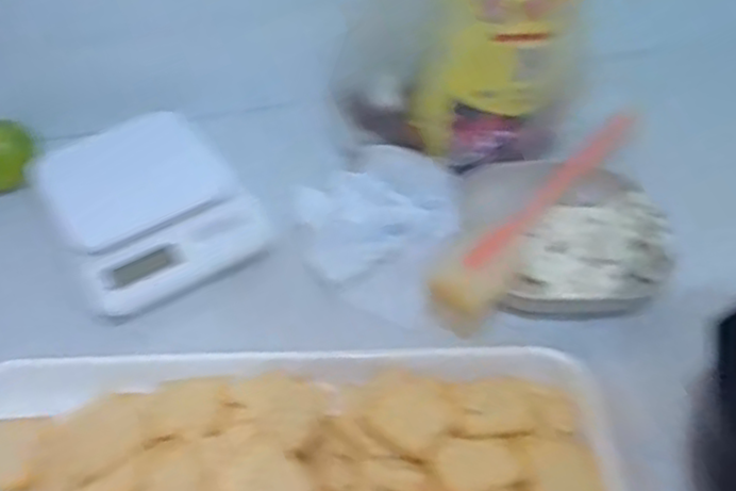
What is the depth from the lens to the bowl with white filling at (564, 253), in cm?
57.0
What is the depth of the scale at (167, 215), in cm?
63.1
